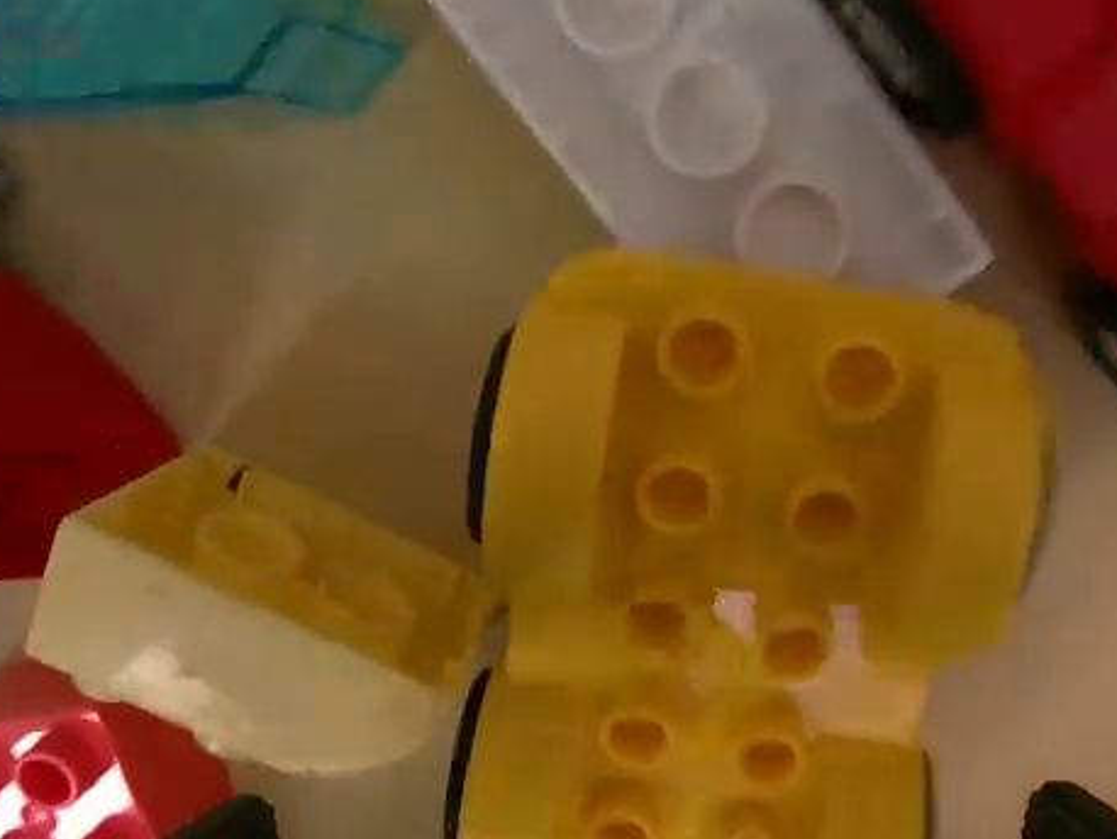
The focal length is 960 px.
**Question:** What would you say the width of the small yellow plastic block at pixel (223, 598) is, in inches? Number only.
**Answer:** 1.8

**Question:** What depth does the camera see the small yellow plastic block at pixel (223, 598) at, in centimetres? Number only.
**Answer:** 10.6

